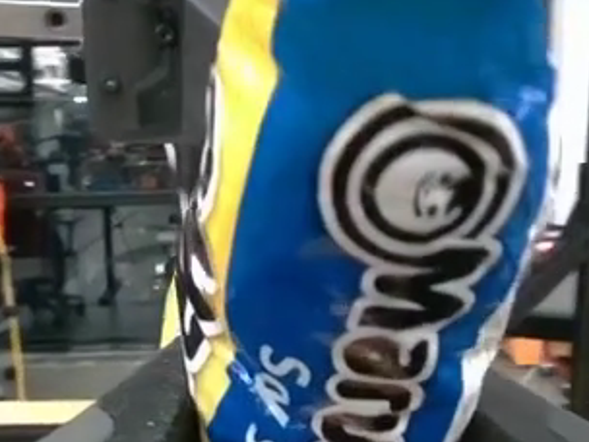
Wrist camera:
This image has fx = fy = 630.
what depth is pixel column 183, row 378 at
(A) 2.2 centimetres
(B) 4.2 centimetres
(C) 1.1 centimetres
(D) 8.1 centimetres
D
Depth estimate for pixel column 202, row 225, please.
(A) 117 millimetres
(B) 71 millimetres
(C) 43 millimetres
B
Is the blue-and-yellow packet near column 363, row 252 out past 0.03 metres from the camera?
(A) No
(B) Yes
B
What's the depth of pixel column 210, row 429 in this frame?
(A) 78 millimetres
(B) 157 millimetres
A
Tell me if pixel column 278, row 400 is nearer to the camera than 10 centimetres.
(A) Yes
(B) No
A
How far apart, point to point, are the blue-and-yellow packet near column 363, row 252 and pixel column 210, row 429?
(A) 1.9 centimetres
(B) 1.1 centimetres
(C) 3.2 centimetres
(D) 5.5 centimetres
C
